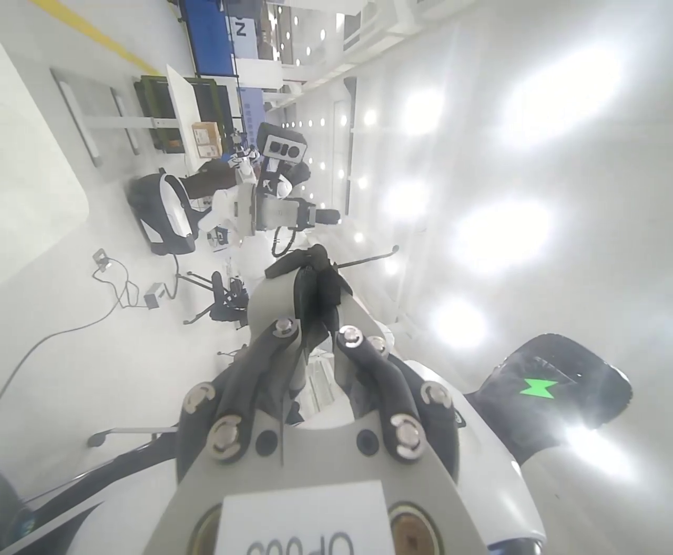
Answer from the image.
Q1. Range to the point at (x=435, y=133)?
A1. About 4.67 meters.

Q2. Which one is deeper in the image, the point at (x=212, y=53) or the point at (x=138, y=31)?
A2. The point at (x=212, y=53).

Q3. How far is the point at (x=105, y=503) from me, looking through this camera?
A3. About 0.33 meters.

Q4. What is the direct line distance between the point at (x=105, y=503) and the point at (x=212, y=53)?
A4. About 7.22 meters.

Q5. From the camera's point of view, which is nearer: the point at (x=153, y=371) or the point at (x=60, y=68)?
A5. The point at (x=60, y=68).

Q6. Compute the depth of the point at (x=345, y=47) in camera coordinates.
A6. About 5.59 meters.

Q7. How far apart, point to point, are the point at (x=60, y=68) and the point at (x=153, y=371)?
A7. About 2.10 meters.

